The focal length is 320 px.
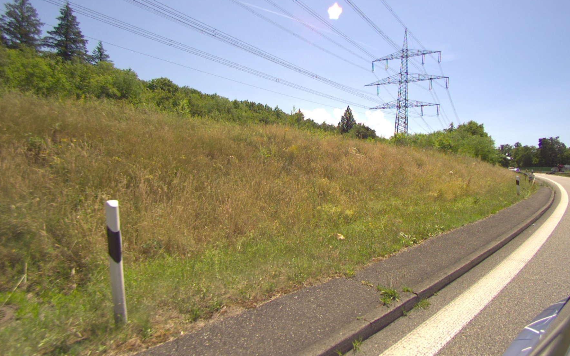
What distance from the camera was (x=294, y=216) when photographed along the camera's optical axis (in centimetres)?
701

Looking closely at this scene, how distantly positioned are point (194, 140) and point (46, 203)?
154 inches

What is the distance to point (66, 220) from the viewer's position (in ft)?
15.4

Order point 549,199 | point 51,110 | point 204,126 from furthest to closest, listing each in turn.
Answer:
point 549,199, point 204,126, point 51,110

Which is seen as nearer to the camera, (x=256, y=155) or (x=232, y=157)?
(x=232, y=157)

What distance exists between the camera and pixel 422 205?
1018cm

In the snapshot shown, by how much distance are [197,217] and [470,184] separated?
1528cm

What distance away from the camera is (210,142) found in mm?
8710

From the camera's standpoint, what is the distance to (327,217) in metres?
7.50

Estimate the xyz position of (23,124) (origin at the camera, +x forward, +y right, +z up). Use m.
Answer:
(6.04, -5.05, 0.99)

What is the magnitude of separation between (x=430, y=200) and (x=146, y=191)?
31.7 feet

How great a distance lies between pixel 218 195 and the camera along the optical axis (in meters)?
6.75

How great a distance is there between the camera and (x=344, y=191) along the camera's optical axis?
9.77m

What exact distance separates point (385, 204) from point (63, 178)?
8.24 metres

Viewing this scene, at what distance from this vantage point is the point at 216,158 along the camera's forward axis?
814 cm

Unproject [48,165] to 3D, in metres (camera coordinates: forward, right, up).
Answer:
(5.55, -4.18, 0.21)

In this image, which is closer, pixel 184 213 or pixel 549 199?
pixel 184 213

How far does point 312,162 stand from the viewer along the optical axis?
10318mm

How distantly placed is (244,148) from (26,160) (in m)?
5.01

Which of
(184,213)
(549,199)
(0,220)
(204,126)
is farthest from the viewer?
(549,199)

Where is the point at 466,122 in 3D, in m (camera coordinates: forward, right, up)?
(72.53, 40.88, 12.17)

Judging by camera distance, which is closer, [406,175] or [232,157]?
[232,157]

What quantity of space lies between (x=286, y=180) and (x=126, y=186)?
13.3 feet
